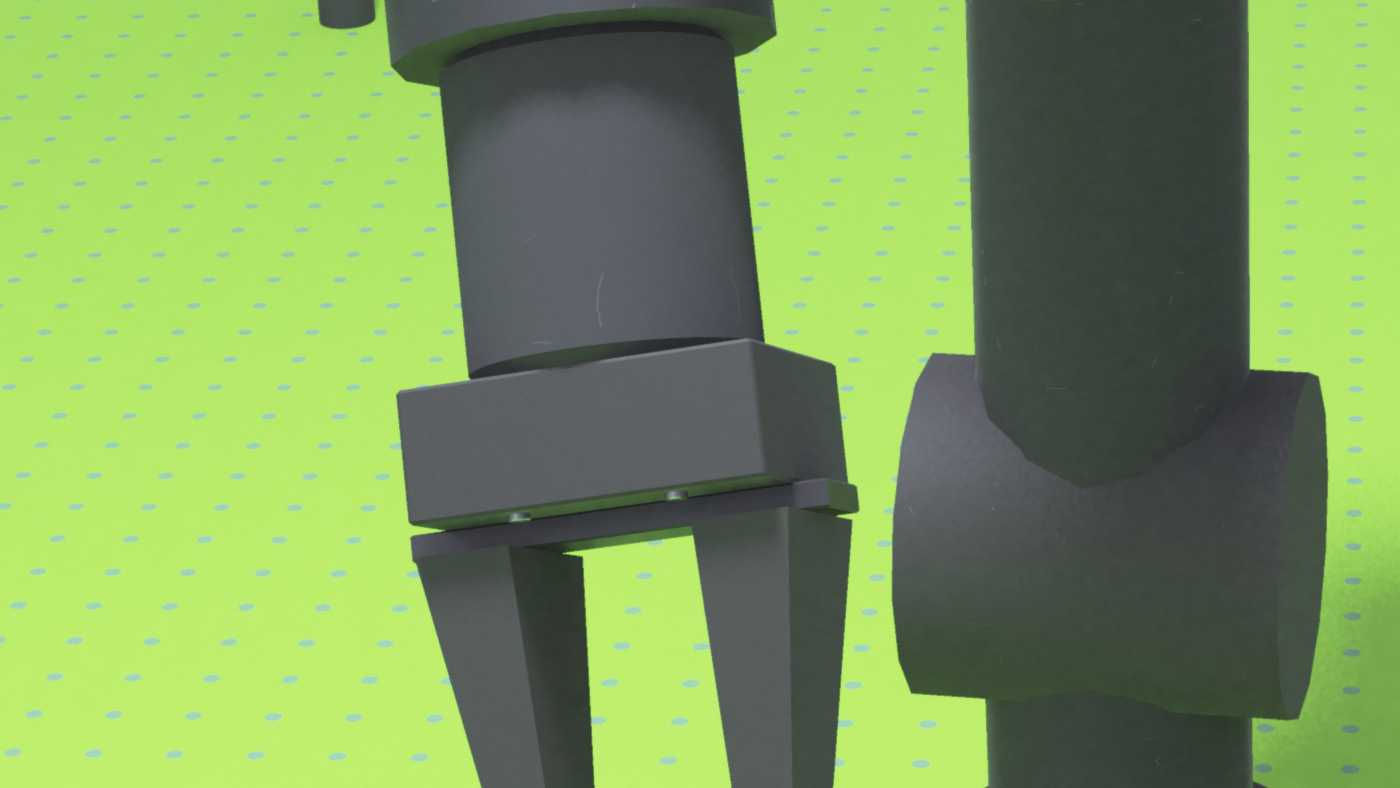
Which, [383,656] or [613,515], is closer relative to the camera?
[613,515]

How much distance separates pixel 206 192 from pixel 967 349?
40.1 cm

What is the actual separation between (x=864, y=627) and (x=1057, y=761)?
0.294 m

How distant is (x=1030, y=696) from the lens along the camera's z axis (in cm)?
143.7

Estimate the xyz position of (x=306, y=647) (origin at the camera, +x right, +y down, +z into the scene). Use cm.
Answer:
(-14.2, 9.2, 174.0)

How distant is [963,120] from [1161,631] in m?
0.827

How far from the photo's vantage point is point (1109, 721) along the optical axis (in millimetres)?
1429

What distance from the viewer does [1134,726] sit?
4.691 ft

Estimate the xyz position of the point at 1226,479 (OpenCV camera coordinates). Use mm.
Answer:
(152, 25, 1392)

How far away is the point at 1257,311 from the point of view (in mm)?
1978

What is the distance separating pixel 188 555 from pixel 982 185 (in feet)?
1.710

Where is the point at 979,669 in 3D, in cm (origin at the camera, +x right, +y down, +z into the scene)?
(8.3, 8.2, 142.6)

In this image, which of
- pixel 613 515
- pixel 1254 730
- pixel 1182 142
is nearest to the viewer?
pixel 613 515

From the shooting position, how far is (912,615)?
4.654 feet

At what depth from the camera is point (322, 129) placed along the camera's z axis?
223.9 centimetres

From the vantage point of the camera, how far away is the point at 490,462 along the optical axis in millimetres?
973

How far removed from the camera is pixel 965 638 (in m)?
1.419

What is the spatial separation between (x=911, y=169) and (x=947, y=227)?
0.241ft

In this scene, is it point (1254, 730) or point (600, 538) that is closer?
point (600, 538)

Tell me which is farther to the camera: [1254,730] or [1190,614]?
[1254,730]

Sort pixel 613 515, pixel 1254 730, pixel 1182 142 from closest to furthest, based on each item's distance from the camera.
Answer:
pixel 613 515 < pixel 1182 142 < pixel 1254 730

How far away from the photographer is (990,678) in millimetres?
1430

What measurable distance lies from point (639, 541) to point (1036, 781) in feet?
1.547
